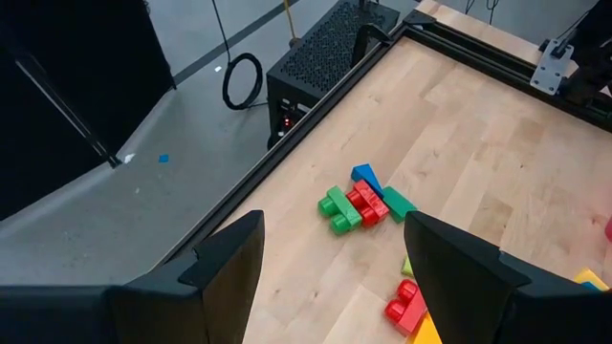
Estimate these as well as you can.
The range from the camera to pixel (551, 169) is 54.1 centimetres.
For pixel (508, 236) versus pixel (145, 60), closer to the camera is pixel (508, 236).
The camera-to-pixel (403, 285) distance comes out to 40.5 centimetres.
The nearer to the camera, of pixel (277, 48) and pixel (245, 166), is pixel (245, 166).
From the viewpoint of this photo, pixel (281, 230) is 45.3 centimetres away.
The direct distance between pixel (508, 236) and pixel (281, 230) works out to 34.6 centimetres.
